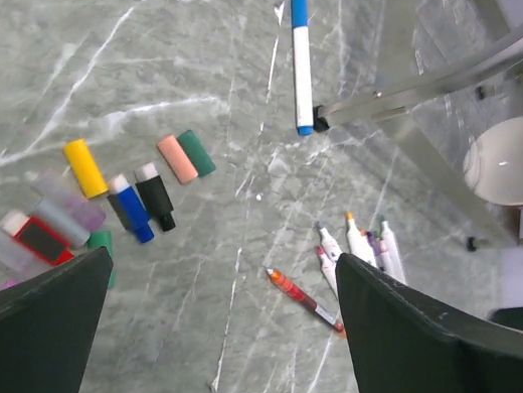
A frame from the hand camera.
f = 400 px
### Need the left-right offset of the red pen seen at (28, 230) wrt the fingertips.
Roughly 9.4 centimeters to the left.

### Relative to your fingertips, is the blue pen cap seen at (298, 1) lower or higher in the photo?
In the photo, the blue pen cap seen at (298, 1) appears higher than the fingertips.

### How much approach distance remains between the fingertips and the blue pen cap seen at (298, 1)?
The blue pen cap seen at (298, 1) is 27.2 centimeters ahead.

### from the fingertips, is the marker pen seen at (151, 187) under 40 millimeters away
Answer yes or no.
no

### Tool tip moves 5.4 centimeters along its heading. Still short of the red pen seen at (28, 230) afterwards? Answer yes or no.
no

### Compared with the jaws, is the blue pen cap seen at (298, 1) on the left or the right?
Right!

